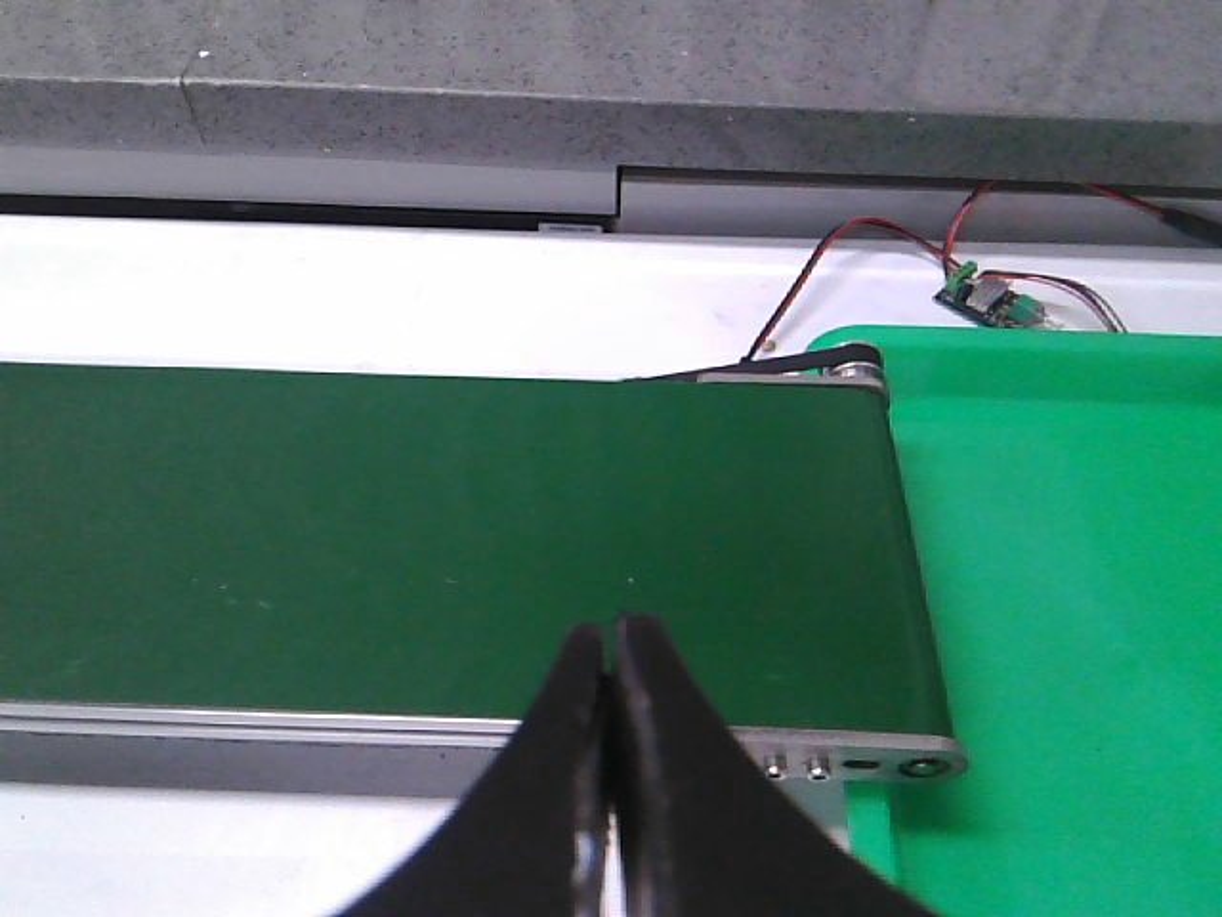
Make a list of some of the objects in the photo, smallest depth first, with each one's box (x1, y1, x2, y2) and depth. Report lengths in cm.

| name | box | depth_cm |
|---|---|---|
| dark green board | [0, 365, 951, 736] | 33.8 |
| dark green board | [819, 329, 1222, 917] | 43.4 |

